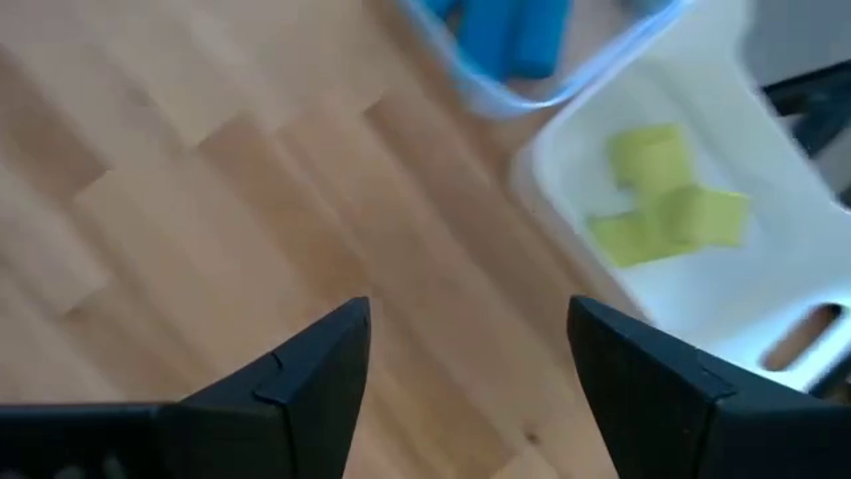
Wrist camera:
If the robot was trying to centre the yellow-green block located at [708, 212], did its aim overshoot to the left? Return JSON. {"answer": "yes"}
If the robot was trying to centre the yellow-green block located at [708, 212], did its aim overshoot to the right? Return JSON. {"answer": "no"}
